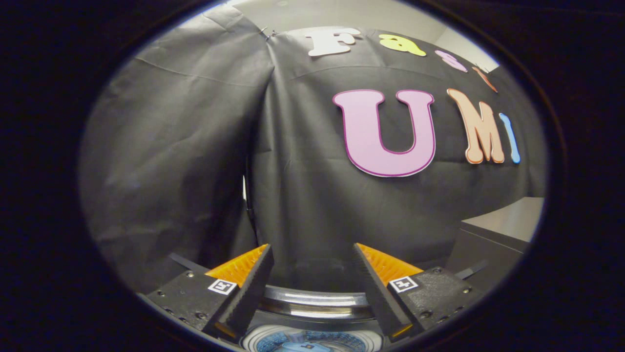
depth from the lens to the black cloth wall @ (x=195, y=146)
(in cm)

23.8

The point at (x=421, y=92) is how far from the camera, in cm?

32.7

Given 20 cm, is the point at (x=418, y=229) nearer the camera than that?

No

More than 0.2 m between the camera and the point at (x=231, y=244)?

Yes

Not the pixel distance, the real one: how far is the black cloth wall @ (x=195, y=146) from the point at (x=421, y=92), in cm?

60.3

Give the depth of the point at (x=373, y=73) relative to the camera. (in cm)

36.9

